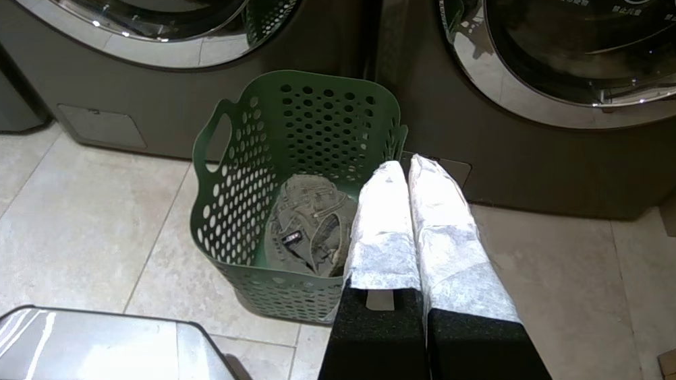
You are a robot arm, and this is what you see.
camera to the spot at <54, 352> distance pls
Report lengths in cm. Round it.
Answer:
Approximately 59 cm
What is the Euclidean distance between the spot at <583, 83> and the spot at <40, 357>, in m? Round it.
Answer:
Approximately 0.89 m
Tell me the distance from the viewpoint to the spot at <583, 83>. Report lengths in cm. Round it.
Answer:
Approximately 70 cm
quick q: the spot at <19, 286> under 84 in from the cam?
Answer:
Yes
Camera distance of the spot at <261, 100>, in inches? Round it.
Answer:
Approximately 33 in
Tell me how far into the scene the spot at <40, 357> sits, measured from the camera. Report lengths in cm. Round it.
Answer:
Approximately 58 cm
